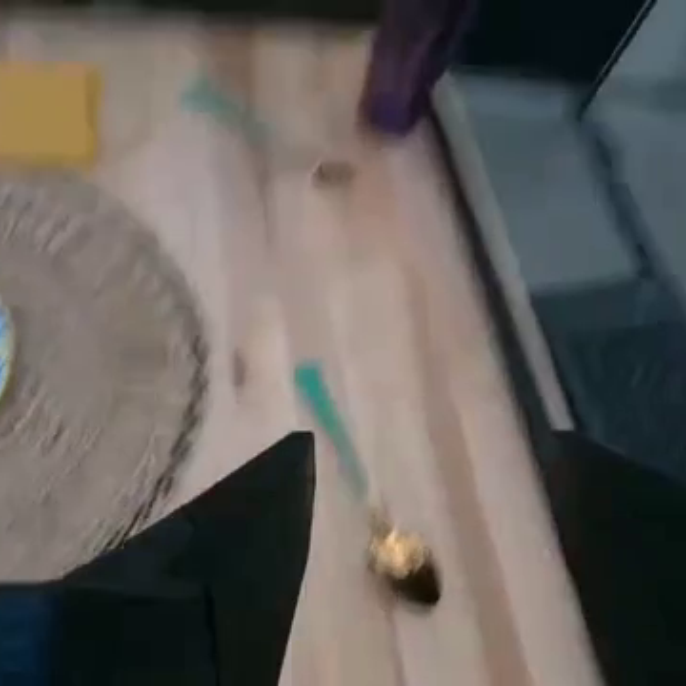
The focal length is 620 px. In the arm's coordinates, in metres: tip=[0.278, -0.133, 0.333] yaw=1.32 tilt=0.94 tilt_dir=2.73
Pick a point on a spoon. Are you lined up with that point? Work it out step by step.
Spoon: at (397, 553)
Spot straight below the gripper: (265, 655)
Gap right in the picture ≈ 0.084 m
Gap up in the picture ≈ 0.065 m
Picture right, in the arm's axes = (cos(yaw), sin(yaw)) = (cos(1.32), sin(1.32)) = (0.248, 0.969)
Picture up, in the arm's axes = (-sin(yaw), cos(yaw)) = (-0.969, 0.248)
Move = gap right * picture right + gap up * picture up = 0.084 * (0.248, 0.969) + 0.065 * (-0.969, 0.248) = (-0.042, 0.098) m
Goal = tip + move = (0.278, -0.133) + (-0.042, 0.098) = (0.236, -0.035) m
Length of the move = sqrt((-0.042)^2 + 0.098^2) = 0.107 m
Lined up (within 0.02 m)? 0.107 >= 0.02, so no
